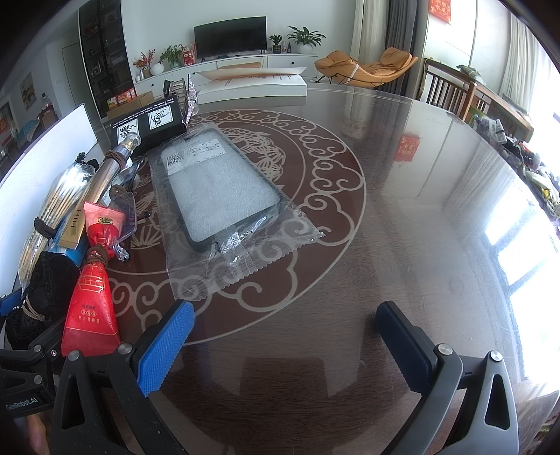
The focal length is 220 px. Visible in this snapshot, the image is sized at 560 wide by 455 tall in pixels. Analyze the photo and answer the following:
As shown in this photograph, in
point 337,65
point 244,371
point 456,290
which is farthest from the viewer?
point 337,65

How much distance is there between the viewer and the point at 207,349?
0.331 ft

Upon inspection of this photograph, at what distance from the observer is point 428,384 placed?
0.051 meters

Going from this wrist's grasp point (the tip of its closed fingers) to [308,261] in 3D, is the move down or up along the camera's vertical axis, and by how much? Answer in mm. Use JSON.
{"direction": "up", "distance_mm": 23}

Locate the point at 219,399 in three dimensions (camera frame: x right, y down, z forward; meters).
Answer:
(-0.032, 0.082, 0.085)

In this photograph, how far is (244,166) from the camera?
17.3cm

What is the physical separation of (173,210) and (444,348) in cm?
19.1

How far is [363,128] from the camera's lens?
0.832ft

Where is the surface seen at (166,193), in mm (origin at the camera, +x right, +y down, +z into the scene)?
(-101, -40, 165)

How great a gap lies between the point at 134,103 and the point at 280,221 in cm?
305.4

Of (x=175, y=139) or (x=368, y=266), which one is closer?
(x=368, y=266)

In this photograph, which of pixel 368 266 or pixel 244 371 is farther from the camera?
pixel 368 266

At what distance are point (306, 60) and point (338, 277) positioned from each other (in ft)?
9.410

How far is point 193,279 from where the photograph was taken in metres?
0.126

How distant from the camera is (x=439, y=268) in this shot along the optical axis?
12.8 cm

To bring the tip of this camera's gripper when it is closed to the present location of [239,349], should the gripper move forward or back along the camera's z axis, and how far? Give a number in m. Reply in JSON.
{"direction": "back", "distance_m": 0.027}

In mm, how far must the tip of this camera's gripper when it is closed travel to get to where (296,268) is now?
20

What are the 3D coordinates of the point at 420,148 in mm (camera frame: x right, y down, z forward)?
(188, -125, 233)

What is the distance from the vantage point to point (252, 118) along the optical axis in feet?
0.871

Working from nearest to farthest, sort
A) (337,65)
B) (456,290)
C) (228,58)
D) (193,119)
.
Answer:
(456,290) < (193,119) < (337,65) < (228,58)

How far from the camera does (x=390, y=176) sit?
188mm

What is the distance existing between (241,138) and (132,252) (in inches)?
6.75

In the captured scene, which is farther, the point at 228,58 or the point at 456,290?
the point at 228,58

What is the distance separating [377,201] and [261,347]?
14.2 cm

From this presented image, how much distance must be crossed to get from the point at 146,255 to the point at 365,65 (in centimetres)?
247.1

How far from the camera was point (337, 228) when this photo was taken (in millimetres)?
149

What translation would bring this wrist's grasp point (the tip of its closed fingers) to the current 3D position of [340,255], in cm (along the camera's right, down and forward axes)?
(3.6, -2.6, 0.7)
